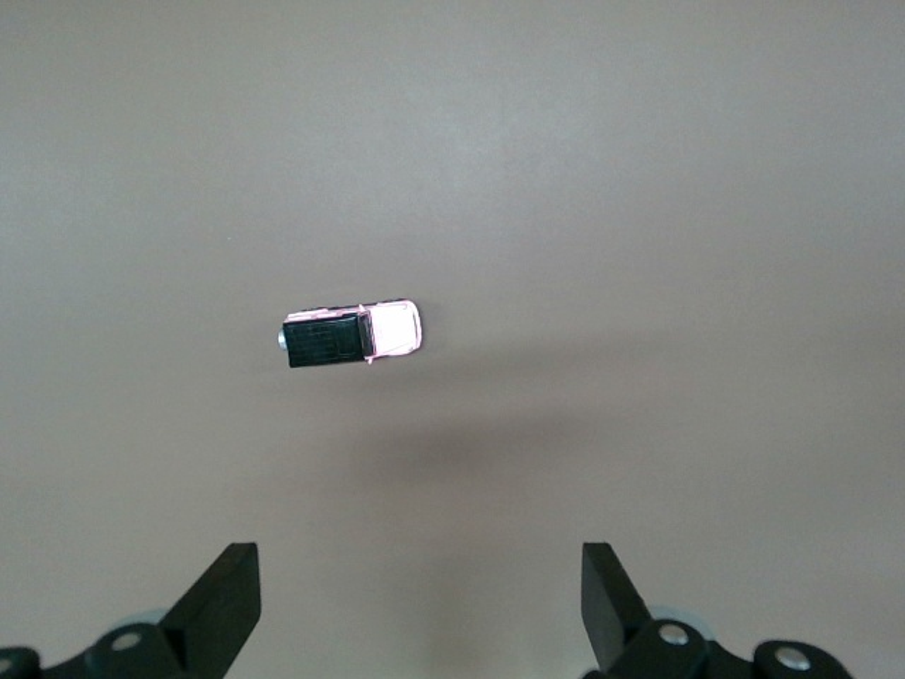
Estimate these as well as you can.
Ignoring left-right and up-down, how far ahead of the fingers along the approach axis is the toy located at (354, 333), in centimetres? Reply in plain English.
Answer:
For the fingertips to be even with the toy located at (354, 333), the arm must advance 33.5 cm.
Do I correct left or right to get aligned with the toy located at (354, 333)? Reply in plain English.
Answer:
The side of the gripper that the toy located at (354, 333) is on is the left.
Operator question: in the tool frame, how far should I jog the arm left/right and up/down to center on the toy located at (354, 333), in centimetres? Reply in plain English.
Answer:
In the gripper frame, pointing the fingers straight at the toy located at (354, 333) calls for a shift of 8.3 cm left and 4.4 cm up.
